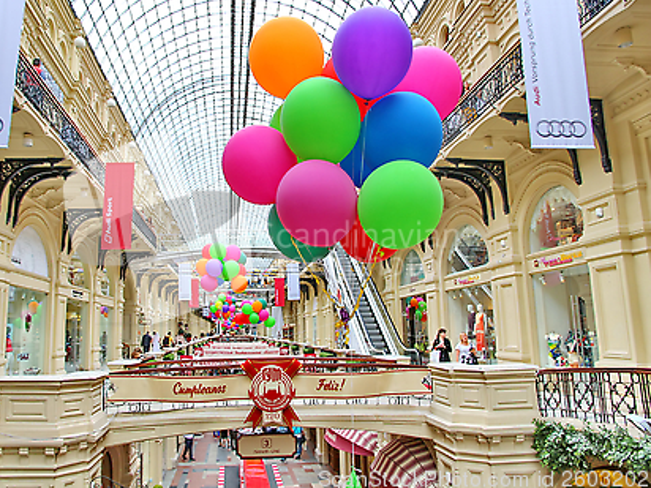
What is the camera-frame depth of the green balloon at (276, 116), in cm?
681.1
